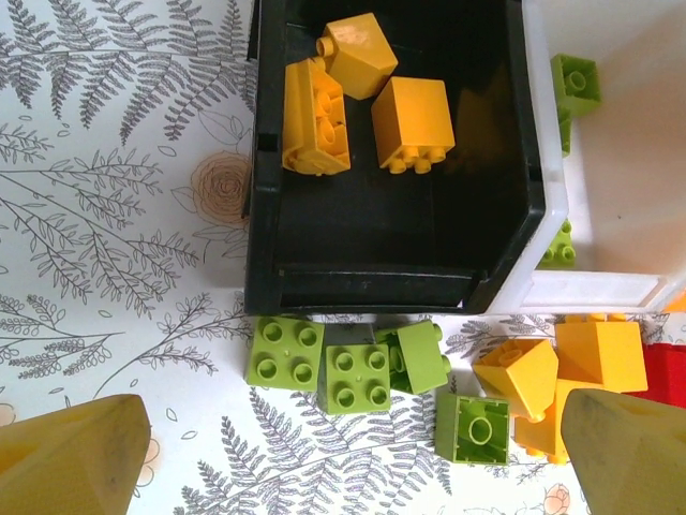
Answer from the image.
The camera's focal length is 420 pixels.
Question: After a horizontal flip of the image, would the red lego at (x=666, y=359) sit on the left side of the olive-green lego at (x=286, y=343)?
[a] yes [b] no
Answer: a

Question: Which way would a fan aimed from the olive-green lego at (x=286, y=343) at the red lego at (x=666, y=359) push the air, right or left as seen by the camera?
[a] right [b] left
Answer: a

